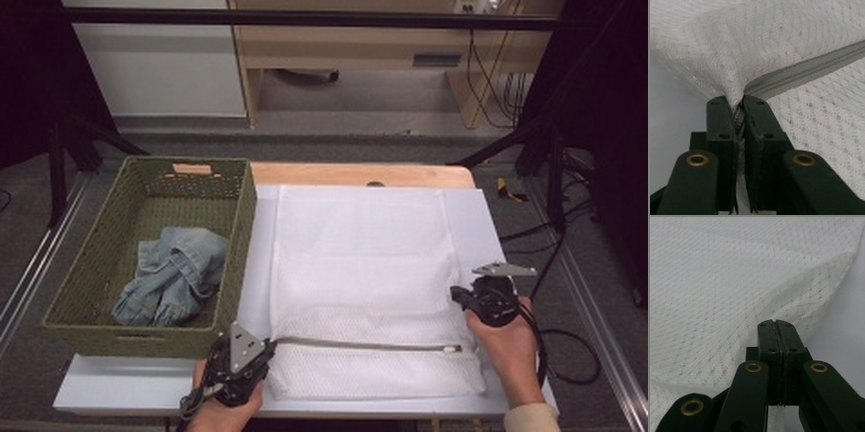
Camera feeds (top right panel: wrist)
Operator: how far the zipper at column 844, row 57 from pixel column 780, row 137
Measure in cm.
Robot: 12.1 cm
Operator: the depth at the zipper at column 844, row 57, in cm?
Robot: 18.3 cm
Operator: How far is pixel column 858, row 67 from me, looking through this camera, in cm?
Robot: 18.3 cm
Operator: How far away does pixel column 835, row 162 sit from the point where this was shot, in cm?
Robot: 12.7 cm
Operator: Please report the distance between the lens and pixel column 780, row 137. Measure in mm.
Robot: 80 mm
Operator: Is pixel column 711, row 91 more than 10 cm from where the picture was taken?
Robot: Yes
